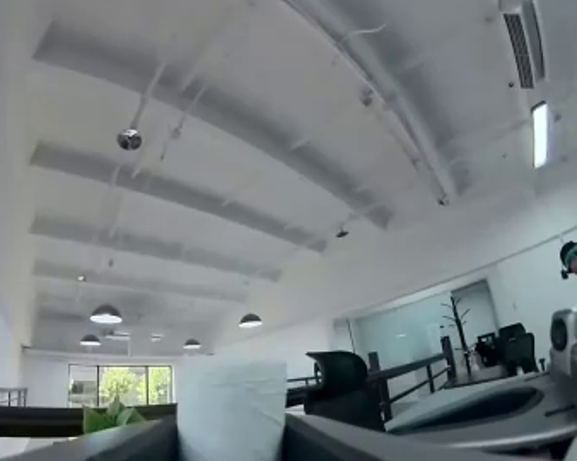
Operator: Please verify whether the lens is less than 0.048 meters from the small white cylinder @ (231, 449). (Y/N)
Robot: N
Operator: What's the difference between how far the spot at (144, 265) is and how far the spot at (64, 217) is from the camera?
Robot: 1.28 meters
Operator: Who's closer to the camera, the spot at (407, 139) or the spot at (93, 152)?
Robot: the spot at (93, 152)
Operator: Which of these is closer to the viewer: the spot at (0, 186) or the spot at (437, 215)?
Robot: the spot at (0, 186)
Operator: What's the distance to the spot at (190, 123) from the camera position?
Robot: 2.49 meters
